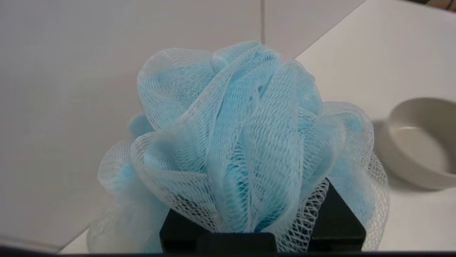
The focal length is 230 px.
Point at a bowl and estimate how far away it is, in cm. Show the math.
Location: (420, 142)
Edge pixels: (415, 98), (415, 185)
Size in pixels = 185 - 98 = 87 px
Actual size ≈ 12.0 cm
Depth = focal length * actual size / size in pixels = 230 * 12.0 / 87 = 31.7 cm
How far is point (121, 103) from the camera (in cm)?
25.9
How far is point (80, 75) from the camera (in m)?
0.214
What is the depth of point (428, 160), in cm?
30.5
